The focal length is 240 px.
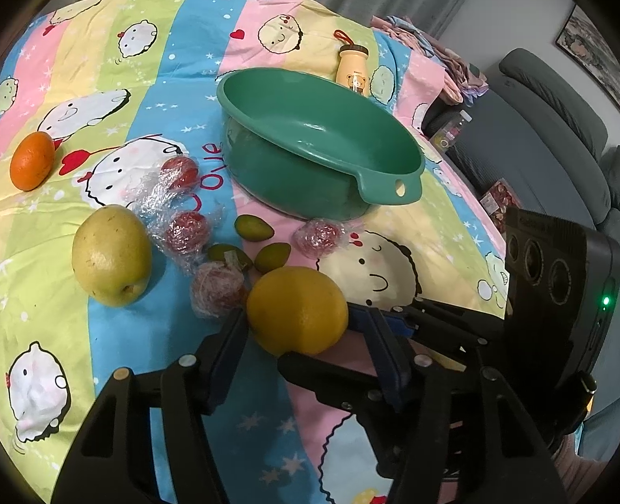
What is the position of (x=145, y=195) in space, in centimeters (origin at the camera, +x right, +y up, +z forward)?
(-12.3, 4.2, 14.6)

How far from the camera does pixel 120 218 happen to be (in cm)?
10.1

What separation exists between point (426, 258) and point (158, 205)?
0.259m

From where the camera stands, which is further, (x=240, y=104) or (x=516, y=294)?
(x=240, y=104)

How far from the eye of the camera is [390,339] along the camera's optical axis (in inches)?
3.53

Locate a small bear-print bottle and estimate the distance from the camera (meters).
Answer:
[352, 71], 0.383 meters

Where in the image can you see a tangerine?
(32, 161)

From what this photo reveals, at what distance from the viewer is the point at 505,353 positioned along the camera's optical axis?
0.311ft

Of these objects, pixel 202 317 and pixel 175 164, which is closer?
pixel 202 317

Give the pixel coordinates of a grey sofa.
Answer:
(546, 125)

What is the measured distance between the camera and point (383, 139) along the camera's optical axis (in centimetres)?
26.3

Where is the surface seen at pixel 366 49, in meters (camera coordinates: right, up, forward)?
(0.120, 0.427, 0.367)

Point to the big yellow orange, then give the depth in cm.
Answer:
(297, 306), 11.1 cm

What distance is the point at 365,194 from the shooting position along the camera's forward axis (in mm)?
146

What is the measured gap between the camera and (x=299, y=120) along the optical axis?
0.284m

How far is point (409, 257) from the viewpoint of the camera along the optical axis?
0.759 ft

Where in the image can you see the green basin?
[293, 180]

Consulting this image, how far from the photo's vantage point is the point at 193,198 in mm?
183

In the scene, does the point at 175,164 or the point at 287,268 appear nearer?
the point at 287,268

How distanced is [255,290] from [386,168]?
0.217 meters

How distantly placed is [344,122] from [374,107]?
1.86 inches

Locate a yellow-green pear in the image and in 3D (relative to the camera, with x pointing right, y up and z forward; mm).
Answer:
(110, 255), at (-102, -2, 92)

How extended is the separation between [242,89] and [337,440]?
31.6cm
